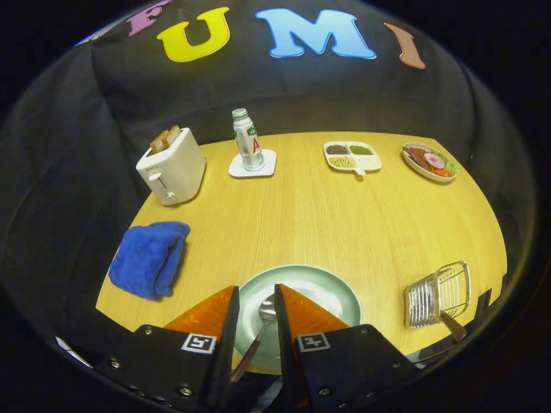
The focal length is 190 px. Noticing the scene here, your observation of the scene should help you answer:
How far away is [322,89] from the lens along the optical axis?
18.21 inches

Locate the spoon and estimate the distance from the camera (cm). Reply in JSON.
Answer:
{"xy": [267, 319], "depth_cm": 22.5}

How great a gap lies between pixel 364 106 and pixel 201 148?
628 mm

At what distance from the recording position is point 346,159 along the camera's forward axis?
46.5cm

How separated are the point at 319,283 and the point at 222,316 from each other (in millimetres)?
205

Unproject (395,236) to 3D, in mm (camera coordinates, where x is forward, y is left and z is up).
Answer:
(301, -237, -65)

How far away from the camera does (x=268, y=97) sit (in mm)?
501

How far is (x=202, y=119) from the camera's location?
562 millimetres

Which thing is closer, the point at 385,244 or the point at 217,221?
the point at 385,244

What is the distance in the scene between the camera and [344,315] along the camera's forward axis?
21.5 cm

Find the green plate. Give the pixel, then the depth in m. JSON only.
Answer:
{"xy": [329, 289], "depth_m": 0.248}

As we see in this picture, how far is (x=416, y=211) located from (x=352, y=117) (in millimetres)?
434

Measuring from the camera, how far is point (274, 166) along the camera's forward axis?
1.577 ft

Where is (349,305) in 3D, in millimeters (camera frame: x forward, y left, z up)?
(219, -114, -166)

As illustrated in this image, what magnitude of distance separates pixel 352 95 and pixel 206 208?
0.610 metres

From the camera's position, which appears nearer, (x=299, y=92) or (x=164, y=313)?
(x=164, y=313)

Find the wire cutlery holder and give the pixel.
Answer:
(437, 300)

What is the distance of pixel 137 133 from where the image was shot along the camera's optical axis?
566 mm

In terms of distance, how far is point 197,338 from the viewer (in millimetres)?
58

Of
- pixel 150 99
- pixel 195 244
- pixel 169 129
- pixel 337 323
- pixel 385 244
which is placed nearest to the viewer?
pixel 337 323
